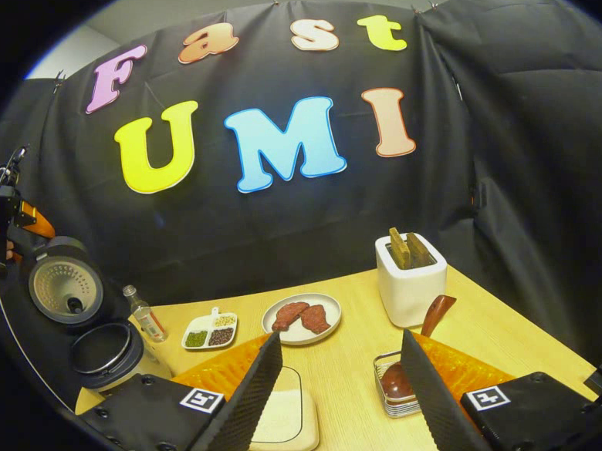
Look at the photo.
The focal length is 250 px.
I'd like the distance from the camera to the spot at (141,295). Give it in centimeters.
76.9 centimeters
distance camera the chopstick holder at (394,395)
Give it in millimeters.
246 millimeters
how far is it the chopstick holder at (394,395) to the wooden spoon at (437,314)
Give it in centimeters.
14.7 centimeters
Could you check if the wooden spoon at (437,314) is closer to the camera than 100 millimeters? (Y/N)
N
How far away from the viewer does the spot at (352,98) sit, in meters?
0.767 meters
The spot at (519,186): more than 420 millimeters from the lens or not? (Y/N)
Y
